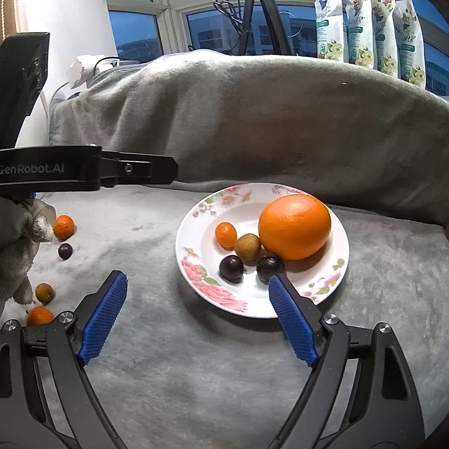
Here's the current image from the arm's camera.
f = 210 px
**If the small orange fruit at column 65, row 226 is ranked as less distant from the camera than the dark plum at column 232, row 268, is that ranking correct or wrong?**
Wrong.

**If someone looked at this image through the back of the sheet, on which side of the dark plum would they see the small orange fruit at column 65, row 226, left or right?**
Right.

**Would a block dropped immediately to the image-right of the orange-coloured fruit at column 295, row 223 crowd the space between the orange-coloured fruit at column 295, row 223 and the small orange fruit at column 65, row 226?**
No.

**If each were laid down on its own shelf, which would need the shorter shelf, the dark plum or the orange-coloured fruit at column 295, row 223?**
The dark plum.

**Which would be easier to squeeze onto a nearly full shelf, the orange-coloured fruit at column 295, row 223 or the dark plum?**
The dark plum.

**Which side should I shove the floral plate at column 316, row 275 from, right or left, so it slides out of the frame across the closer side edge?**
Left.

